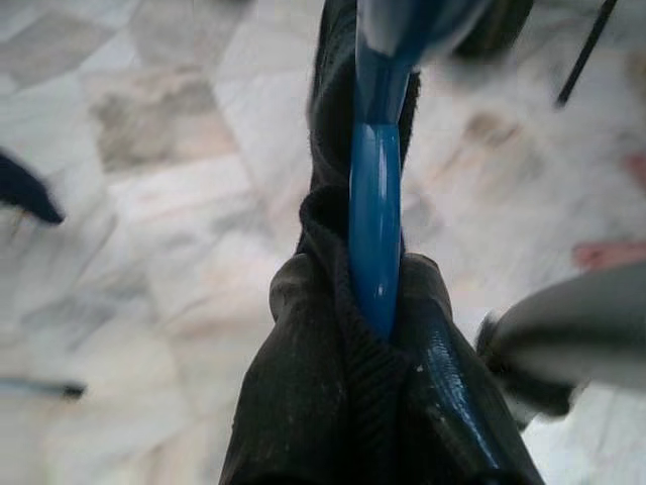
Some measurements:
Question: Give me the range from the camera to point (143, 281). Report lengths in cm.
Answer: 82.6 cm

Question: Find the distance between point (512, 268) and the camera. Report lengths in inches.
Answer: 31.2 in

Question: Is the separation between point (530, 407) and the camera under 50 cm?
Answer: yes

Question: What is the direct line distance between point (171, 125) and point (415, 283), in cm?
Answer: 100.6 cm

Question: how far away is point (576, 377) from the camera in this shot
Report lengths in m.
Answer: 0.286 m

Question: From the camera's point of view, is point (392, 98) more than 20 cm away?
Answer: no

